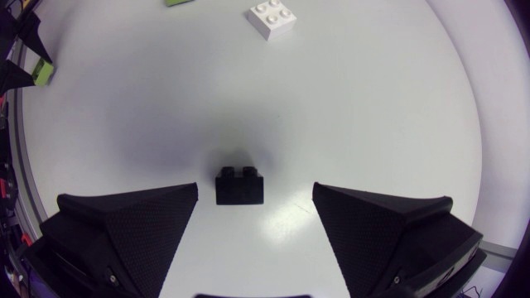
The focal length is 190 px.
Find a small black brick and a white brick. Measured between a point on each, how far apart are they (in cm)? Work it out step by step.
Small black brick: at (238, 186), depth: about 12.0 cm
White brick: at (271, 19), depth: about 13.9 cm
Offset in the image plane: about 13.6 cm
Depth offset = 13.9 - 12.0 = 1.9 cm
Total distance = sqrt(offset in the image plane^2 + depth offset^2) = sqrt(13.6^2 + 1.9^2) = 13.7 cm
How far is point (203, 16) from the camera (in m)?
0.154
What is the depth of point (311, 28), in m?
0.166
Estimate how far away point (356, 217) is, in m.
0.061
